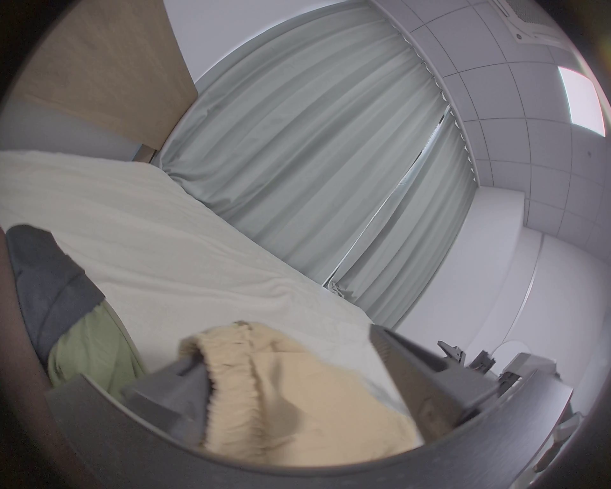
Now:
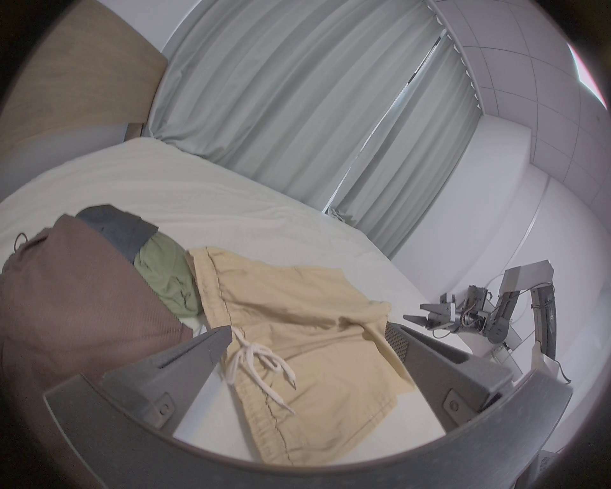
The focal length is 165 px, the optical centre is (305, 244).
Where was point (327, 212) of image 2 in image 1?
[328, 286]
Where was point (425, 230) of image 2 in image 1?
[426, 306]
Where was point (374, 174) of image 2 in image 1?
[379, 250]
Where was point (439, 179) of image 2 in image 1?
[440, 254]
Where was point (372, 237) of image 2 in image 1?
[372, 315]
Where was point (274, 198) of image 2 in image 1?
[275, 266]
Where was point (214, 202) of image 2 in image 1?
[204, 264]
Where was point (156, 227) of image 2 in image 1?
[100, 296]
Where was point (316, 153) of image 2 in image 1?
[324, 223]
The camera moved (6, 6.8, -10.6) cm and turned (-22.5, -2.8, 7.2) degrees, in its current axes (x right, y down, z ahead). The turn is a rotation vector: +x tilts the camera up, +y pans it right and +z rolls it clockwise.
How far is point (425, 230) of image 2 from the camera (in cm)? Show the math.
Same point in image 1: (426, 306)
Lens distortion: too large to triangulate
Depth by eye ~ 183.5 cm
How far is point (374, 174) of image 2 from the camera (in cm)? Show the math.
Same point in image 1: (379, 250)
Lens distortion: too large to triangulate
Depth by eye ~ 130.1 cm
